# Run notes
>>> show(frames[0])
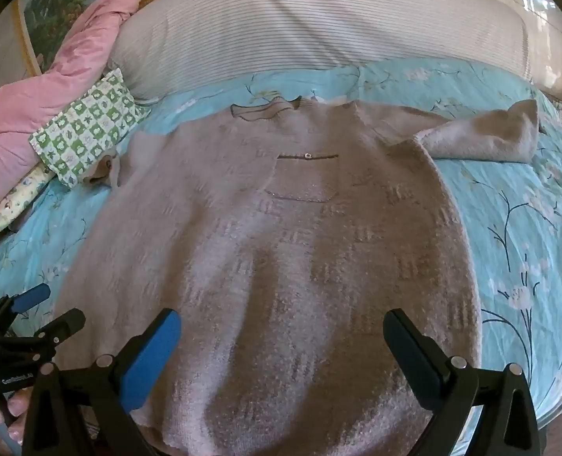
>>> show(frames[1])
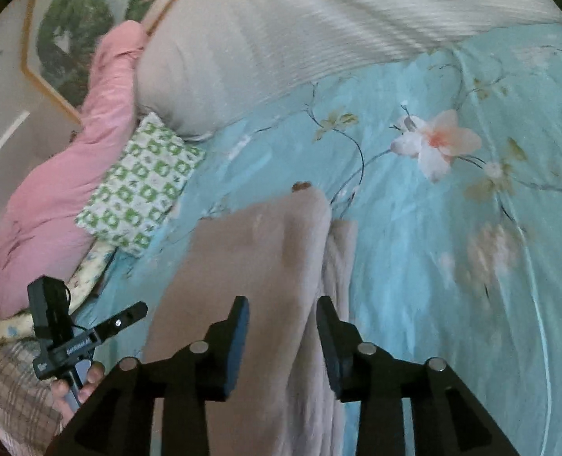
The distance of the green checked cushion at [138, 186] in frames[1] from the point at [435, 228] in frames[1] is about 58.5 centimetres.
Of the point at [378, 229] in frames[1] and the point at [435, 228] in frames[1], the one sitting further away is the point at [378, 229] in frames[1].
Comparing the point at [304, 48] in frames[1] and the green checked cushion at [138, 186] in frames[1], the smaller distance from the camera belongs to the point at [304, 48] in frames[1].
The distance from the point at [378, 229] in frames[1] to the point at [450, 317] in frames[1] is 10.0 centimetres.
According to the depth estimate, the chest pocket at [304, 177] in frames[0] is 25.0 centimetres from the camera.
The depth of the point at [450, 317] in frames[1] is 12.4 centimetres.
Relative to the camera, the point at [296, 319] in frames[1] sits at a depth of 14.6 centimetres.
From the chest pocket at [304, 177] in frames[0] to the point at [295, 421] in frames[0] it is 22.0 centimetres.
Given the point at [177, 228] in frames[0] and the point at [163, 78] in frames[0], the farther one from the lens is the point at [163, 78] in frames[0].
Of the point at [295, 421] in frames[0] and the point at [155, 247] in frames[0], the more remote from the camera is the point at [155, 247] in frames[0].
